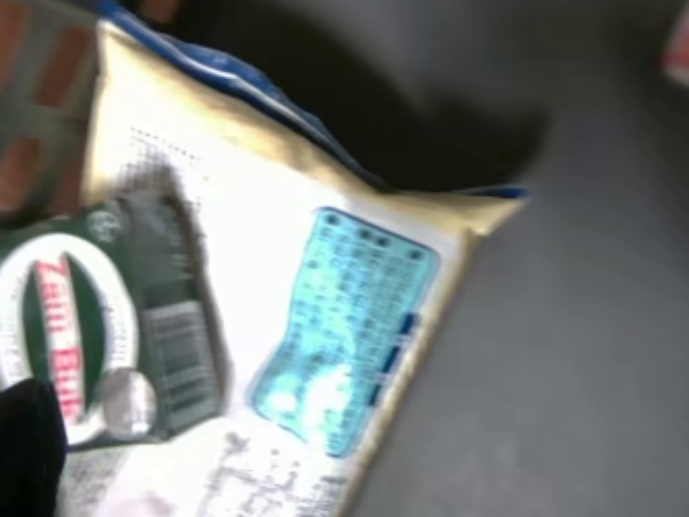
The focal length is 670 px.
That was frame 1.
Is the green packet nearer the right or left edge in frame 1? left
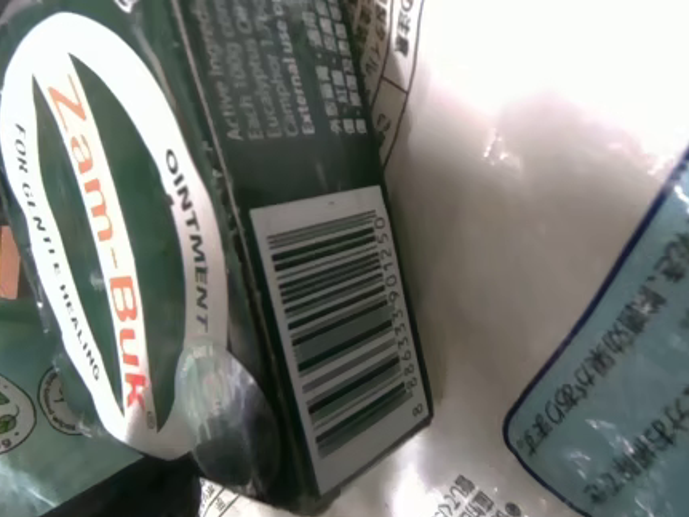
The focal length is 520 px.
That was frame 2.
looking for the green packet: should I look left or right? left
